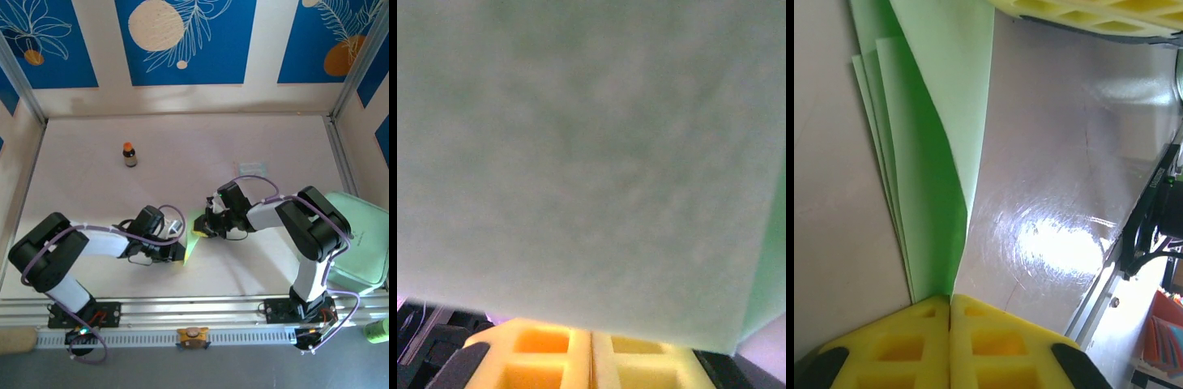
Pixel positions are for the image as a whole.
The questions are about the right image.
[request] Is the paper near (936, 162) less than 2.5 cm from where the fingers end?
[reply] No.
